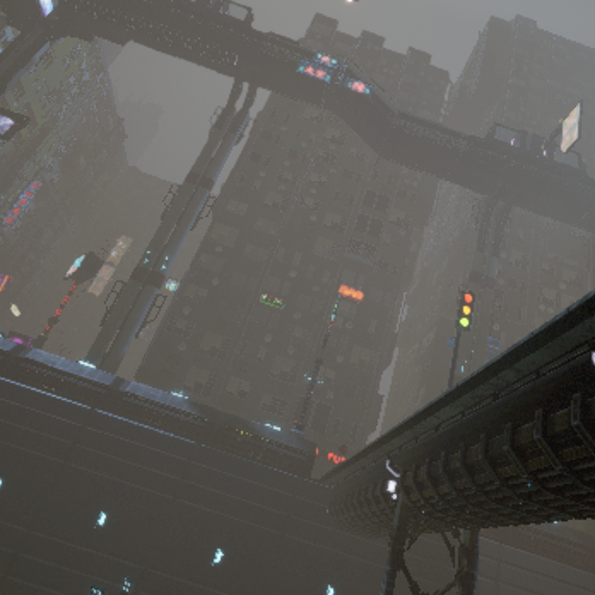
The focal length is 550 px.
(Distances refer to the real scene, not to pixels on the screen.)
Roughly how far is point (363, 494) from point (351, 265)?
27.4 metres

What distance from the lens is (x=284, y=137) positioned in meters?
53.7

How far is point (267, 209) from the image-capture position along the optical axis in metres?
52.0

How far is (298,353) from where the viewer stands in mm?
47172

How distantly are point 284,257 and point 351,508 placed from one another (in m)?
26.0

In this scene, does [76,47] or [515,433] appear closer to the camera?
[515,433]

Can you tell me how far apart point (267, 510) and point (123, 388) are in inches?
418

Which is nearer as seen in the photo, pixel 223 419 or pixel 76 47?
pixel 223 419

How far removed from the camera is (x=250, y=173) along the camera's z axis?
51542mm

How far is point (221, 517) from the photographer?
103 feet

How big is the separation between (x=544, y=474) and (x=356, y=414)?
34943 millimetres

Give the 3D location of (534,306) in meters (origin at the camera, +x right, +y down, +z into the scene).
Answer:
(22.60, 0.79, 50.82)

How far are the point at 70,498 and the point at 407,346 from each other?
46.3 m

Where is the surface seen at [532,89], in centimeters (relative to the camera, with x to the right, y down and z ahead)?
(2979, -2620, 6348)

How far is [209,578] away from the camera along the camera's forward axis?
3062 centimetres

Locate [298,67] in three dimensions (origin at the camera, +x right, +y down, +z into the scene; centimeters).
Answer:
(7, -1840, 4156)

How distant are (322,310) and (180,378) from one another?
12.8 meters

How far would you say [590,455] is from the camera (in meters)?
9.89

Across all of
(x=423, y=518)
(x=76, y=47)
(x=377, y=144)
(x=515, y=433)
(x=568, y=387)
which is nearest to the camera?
(x=568, y=387)

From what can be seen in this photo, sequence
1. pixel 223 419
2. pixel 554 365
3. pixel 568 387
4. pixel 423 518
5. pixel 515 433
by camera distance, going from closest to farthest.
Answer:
pixel 568 387 < pixel 554 365 < pixel 515 433 < pixel 423 518 < pixel 223 419

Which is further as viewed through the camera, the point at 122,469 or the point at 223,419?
the point at 223,419

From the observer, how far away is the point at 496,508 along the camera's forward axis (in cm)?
1529

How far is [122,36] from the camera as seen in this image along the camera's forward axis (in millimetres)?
46202
